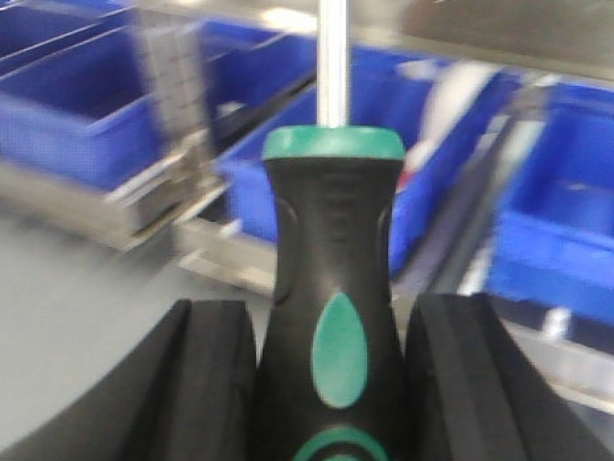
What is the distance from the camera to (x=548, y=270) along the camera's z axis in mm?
1030

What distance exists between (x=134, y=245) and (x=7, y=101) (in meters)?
0.413

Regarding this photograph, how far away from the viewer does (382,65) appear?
58.22 inches

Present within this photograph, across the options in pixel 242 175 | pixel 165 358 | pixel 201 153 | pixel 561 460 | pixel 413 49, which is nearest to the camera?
pixel 561 460

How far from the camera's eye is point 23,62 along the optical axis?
1612 mm

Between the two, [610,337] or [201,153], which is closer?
[610,337]

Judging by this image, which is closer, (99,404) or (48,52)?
(99,404)

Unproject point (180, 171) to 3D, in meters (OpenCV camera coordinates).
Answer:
(-0.269, -0.127, 1.394)

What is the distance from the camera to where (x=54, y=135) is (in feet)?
4.470

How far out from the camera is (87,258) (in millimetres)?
1822

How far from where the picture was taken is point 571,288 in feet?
3.375

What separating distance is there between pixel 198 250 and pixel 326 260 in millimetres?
1218

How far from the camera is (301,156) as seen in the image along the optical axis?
114 millimetres

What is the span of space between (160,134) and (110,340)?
51.5 centimetres

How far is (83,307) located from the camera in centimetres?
168.8

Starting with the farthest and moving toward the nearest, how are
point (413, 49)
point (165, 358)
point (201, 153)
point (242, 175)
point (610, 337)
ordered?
point (201, 153) > point (242, 175) > point (610, 337) > point (413, 49) > point (165, 358)

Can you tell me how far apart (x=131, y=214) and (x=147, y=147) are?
0.552 ft

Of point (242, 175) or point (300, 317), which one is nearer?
point (300, 317)

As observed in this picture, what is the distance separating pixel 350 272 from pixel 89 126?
50.47 inches

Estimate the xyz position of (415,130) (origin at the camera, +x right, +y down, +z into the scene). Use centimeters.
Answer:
(24.8, -22.9, 146.6)

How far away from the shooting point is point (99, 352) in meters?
1.575

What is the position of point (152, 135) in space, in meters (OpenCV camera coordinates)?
(-0.337, -0.209, 1.431)

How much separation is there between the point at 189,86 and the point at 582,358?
2.709ft
